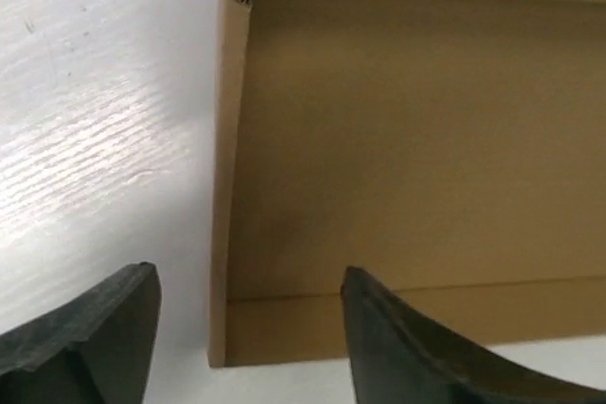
Compared with the jaws, the cardboard located at (485, 150) is off to the right.
Along the tool axis, the cardboard located at (485, 150) sits beyond the tool tip by 4 cm.
